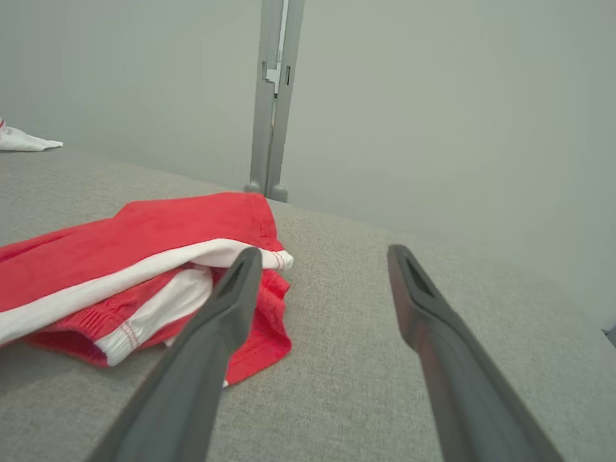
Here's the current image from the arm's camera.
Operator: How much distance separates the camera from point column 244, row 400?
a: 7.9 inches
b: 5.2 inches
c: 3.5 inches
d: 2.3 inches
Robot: a
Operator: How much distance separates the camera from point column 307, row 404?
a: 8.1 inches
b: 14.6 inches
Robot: a
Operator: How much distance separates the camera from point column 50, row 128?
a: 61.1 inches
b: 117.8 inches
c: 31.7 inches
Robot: c
